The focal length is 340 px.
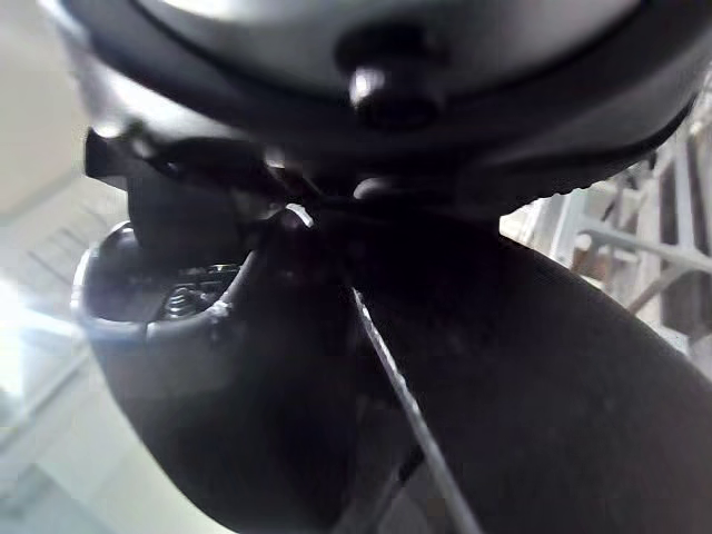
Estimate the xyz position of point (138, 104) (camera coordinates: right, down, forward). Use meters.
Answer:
(-0.035, -0.026, 0.052)

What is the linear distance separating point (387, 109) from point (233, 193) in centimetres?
3.4

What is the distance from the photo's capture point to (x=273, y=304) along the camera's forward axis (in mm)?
62

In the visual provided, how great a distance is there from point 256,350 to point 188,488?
0.028m

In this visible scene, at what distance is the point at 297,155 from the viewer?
2.19 inches

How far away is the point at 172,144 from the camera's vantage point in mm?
56

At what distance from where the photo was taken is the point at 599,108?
5.0 centimetres

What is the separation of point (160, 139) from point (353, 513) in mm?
78

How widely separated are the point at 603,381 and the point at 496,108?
0.043 metres

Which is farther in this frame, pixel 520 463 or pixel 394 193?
pixel 394 193

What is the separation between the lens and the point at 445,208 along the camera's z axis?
0.070 meters

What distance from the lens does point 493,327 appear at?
5.6 cm

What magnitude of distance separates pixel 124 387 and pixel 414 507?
53 millimetres

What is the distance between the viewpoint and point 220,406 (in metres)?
0.056

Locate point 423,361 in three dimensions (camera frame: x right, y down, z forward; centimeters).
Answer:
(0.9, 1.4, 5.2)

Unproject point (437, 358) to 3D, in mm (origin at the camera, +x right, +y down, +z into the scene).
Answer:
(11, 13, 52)

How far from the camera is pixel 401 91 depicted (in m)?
0.046

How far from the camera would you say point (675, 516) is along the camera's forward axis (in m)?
0.037

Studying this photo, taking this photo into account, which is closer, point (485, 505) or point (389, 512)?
point (485, 505)
